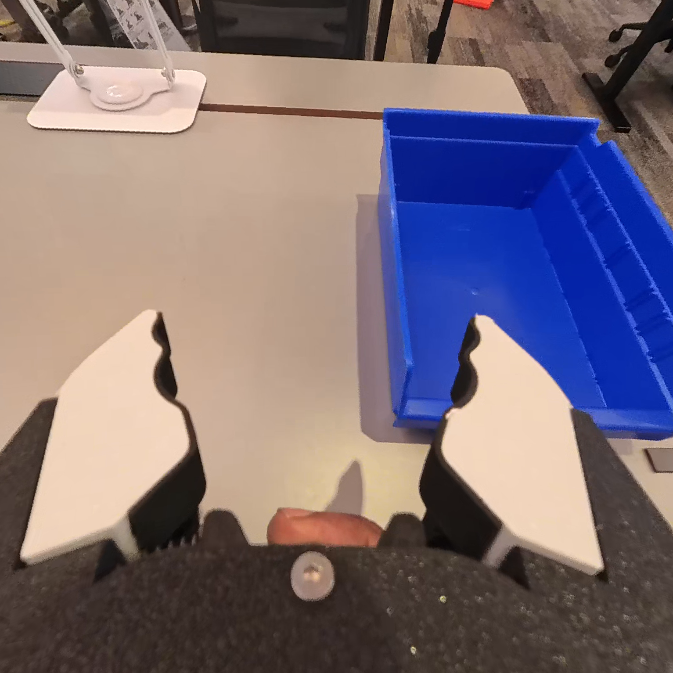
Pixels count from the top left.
| range to pixel column 646, row 286 (cm) | 29.6 |
| range to pixel column 621, row 300 (cm) | 31.6 |
| pixel column 425, row 345 depth (cm) | 33.6 |
| measured depth of pixel column 621, row 37 (cm) | 248.8 |
| pixel column 59, row 419 camera distance (cm) | 7.3 |
